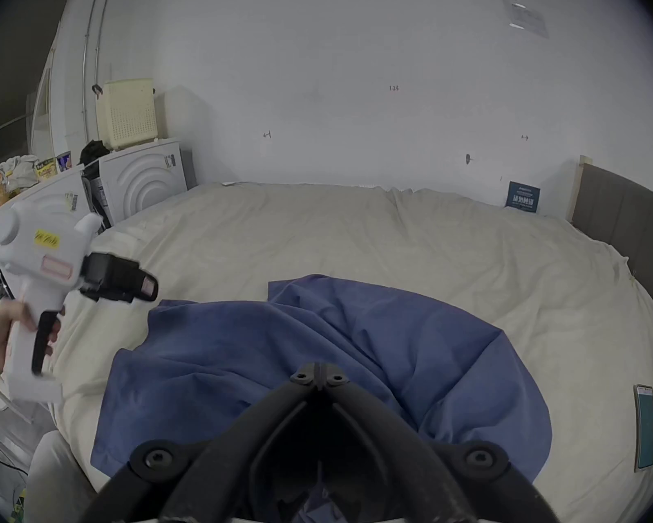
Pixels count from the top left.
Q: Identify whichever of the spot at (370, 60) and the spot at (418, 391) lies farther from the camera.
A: The spot at (370, 60)
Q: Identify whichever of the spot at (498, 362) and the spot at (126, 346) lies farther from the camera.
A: The spot at (126, 346)
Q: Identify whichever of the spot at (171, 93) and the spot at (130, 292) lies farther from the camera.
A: The spot at (171, 93)
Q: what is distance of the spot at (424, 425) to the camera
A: 157 millimetres
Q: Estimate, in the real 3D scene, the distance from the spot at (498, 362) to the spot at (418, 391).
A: 85 millimetres
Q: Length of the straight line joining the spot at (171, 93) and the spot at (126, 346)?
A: 1748 millimetres
